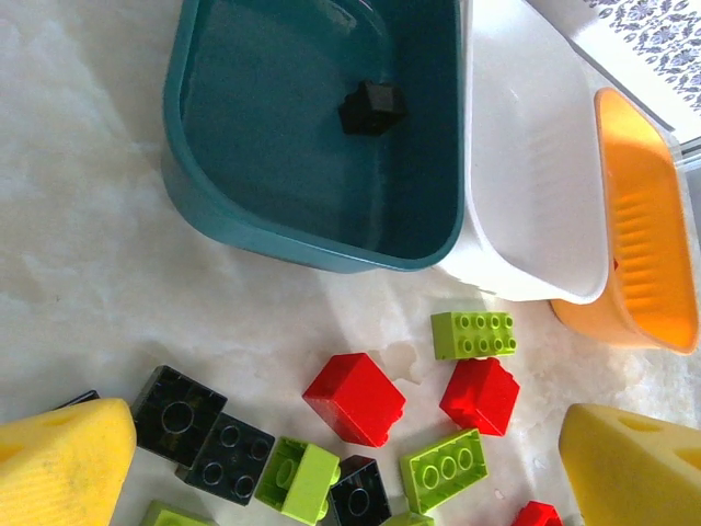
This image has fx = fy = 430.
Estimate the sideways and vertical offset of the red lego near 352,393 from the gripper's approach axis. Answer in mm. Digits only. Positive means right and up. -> [3, -82]
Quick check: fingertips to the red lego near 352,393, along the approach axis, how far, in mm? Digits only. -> 99
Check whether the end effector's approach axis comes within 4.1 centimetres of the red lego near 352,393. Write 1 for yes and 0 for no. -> 0
